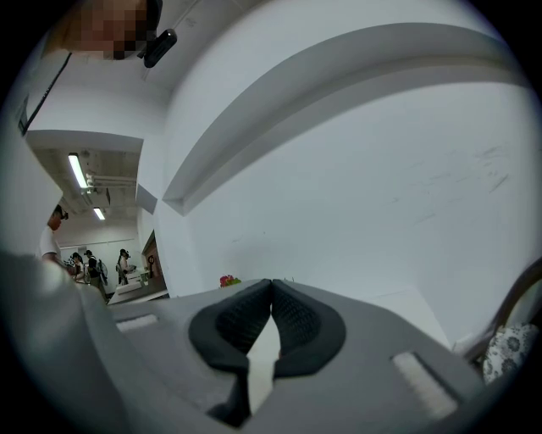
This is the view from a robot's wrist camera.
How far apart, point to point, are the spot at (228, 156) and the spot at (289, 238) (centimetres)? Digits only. 49.5
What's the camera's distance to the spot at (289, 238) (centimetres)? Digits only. 43.4
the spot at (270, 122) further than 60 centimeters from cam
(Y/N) N
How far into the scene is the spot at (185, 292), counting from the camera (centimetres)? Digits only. 74.6
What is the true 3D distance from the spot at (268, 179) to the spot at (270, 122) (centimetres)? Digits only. 24.2
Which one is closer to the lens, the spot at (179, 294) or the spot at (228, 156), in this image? spot at (228, 156)
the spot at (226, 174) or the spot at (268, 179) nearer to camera spot at (268, 179)
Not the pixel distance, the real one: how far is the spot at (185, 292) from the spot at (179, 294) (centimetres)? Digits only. 4.0
